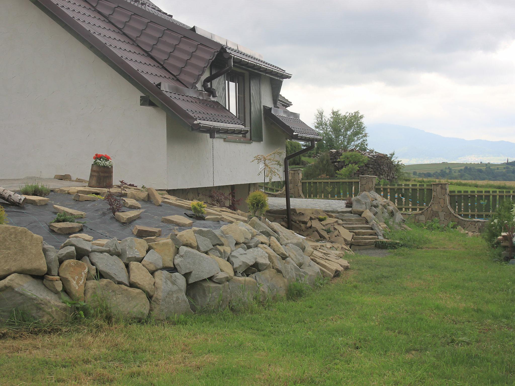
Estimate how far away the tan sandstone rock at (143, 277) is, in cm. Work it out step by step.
Endpoints: (129, 262), (150, 297)
Actual span ≈ 44.9 cm
Apparent span = √((150 - 129)² + (297 - 262)²) = 41 px
Focal length ≈ 440 px
Distance from the camera = focal length × actual span / apparent span = 440 × 44.9 / 41 = 481.9 cm
